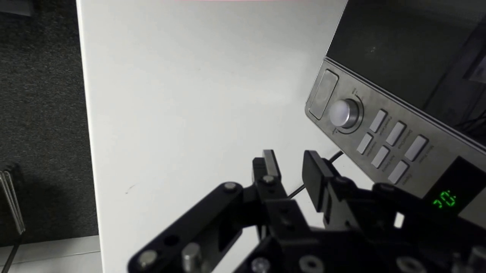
Could you figure out which of the round knob and the long button at (399, 128) is farther away?
the round knob
20 millimeters wide hole, the round knob pass or not
no
What's the 3D distance the round knob at (343, 111) to the long button at (399, 128) in millimeters?
59 millimeters
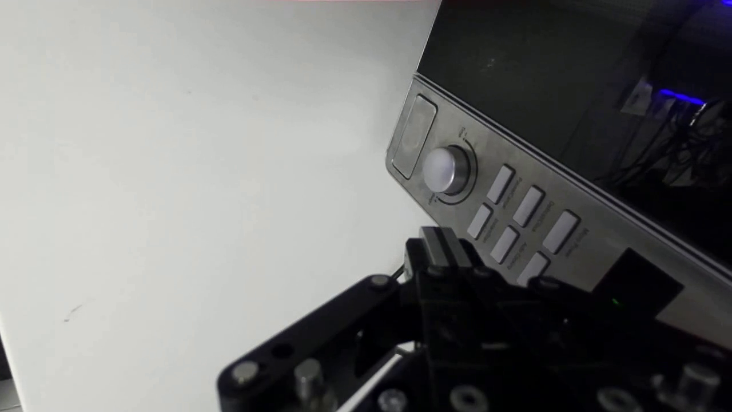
What's the 3D distance the round knob at (446, 166) to the long button at (501, 248) in millimeters?
60 millimeters
